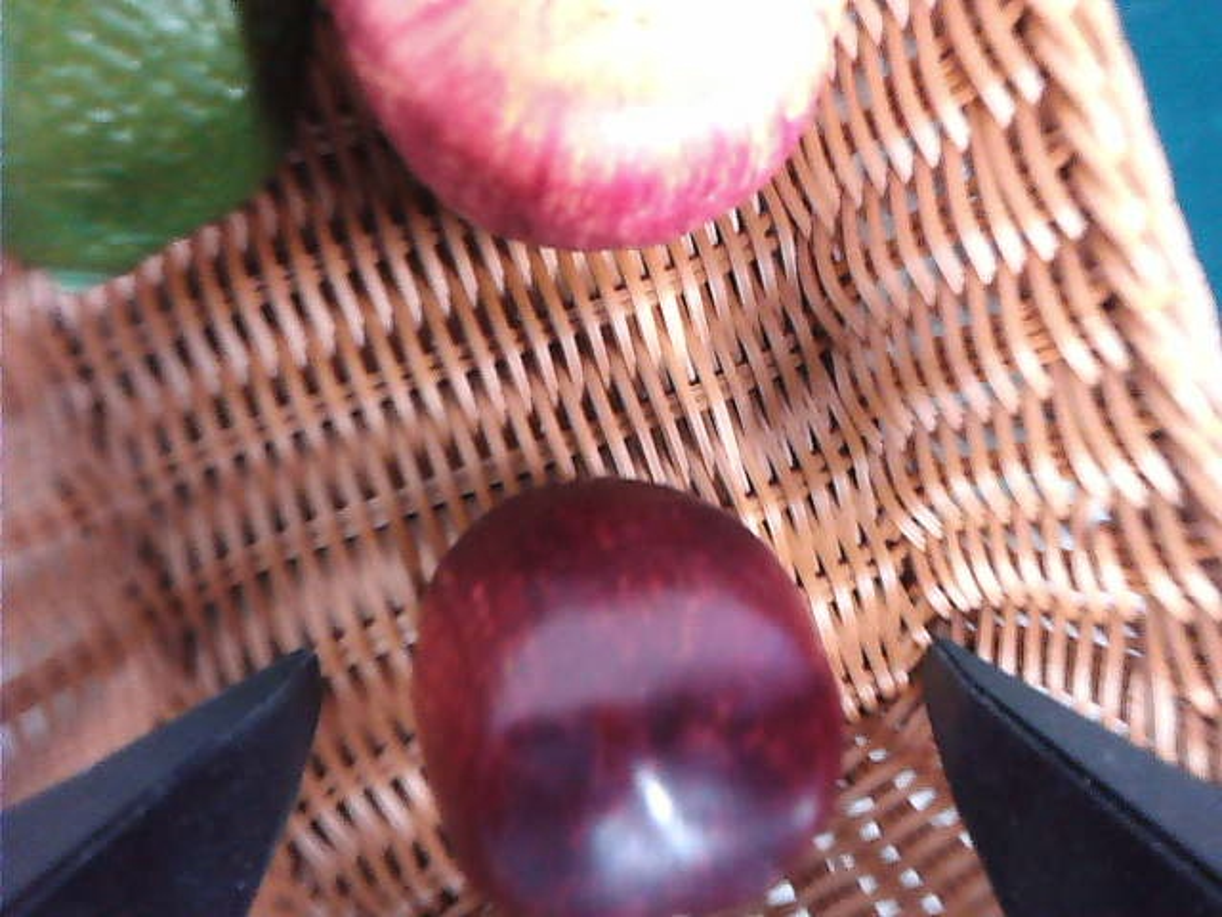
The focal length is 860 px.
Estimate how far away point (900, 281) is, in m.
0.15
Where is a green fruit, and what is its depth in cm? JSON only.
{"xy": [126, 113], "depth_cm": 11.2}
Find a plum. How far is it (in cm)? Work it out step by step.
Pixel: (631, 698)
Edge pixels: (413, 698), (839, 698)
Span in the image = 839 − 413 = 426 px
Real span ≈ 5.8 cm
Distance = focal length × real span ÷ span in the image = 860 × 5.8 ÷ 426 = 11.7 cm
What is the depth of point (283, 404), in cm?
15.8
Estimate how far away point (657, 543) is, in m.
0.12
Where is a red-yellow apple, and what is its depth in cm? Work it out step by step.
Pixel: (590, 106)
Edge pixels: (380, 125), (804, 125)
Span in the image = 804 − 380 = 424 px
Real span ≈ 5.4 cm
Distance = focal length × real span ÷ span in the image = 860 × 5.4 ÷ 424 = 11.0 cm
